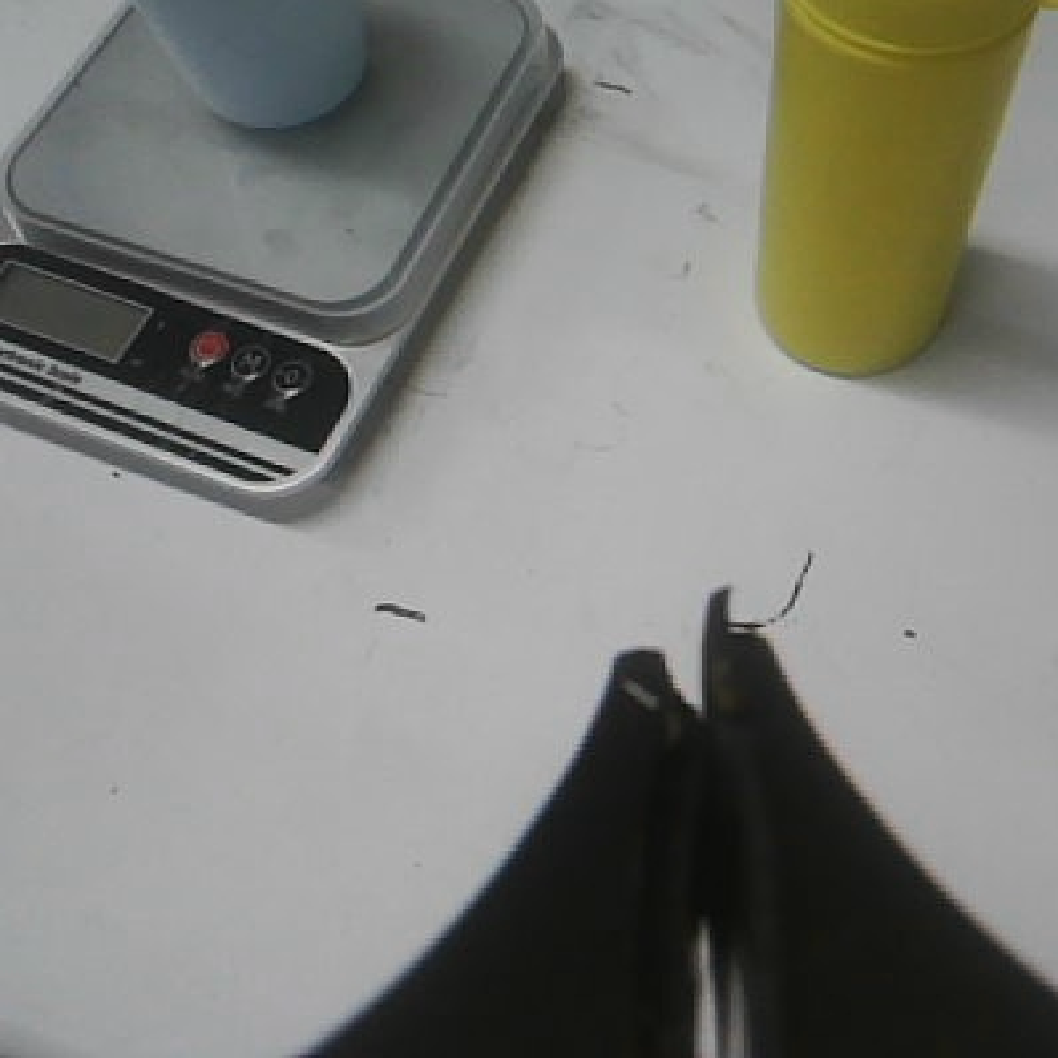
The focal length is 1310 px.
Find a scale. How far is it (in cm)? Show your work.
Pixel: (192, 299)
Opposite edges: (57, 94), (437, 307)
Apparent span = sqrt((437 - 57)**2 + (307 - 94)**2) = 436 px
Physical span ~ 14.8 cm
Depth = focal length * physical span / apparent span = 1310 * 14.8 / 436 = 44.5 cm
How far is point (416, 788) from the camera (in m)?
0.357
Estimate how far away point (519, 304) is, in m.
0.435
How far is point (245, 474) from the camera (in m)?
0.382
